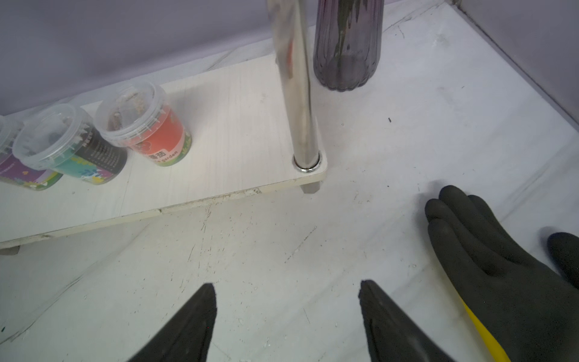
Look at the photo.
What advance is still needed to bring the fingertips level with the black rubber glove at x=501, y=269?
6 centimetres
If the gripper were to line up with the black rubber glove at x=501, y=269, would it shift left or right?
right
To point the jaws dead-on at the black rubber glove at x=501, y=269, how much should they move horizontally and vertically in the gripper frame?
18 centimetres to the right; 6 centimetres down
